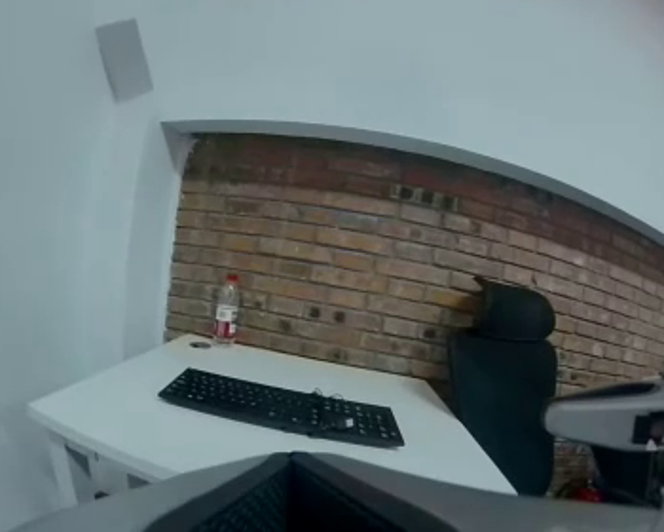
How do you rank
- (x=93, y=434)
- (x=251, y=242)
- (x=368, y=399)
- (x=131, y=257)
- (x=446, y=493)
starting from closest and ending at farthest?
(x=446, y=493), (x=93, y=434), (x=368, y=399), (x=131, y=257), (x=251, y=242)

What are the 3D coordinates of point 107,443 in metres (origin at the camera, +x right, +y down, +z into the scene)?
(-0.299, 0.232, 0.265)

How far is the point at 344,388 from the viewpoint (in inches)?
26.40

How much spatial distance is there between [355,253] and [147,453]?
74.1 cm

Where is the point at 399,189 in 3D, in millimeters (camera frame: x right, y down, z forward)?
(208, -238, 900)

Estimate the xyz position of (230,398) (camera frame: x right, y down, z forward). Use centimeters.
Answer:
(-17.9, 23.6, 45.6)

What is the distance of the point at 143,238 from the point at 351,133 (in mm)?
669

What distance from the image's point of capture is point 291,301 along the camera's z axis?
875 millimetres

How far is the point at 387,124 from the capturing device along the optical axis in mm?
755

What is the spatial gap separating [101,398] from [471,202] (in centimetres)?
108.4

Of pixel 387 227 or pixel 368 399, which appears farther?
pixel 387 227

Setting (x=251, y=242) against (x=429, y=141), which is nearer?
(x=429, y=141)

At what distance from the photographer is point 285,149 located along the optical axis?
90.0cm

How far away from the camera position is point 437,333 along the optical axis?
87.8 cm

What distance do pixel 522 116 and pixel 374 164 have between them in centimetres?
46.7

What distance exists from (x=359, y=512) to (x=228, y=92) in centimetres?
94.2

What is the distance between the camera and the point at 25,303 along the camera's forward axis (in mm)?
451

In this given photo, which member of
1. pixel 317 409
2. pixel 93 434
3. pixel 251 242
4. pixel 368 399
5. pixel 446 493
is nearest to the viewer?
pixel 446 493

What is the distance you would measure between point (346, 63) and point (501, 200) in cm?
62.4

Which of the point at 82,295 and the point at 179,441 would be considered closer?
the point at 179,441

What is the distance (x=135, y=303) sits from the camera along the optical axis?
0.723 m

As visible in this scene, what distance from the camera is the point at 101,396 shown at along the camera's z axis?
0.369m

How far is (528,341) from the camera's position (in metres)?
0.780
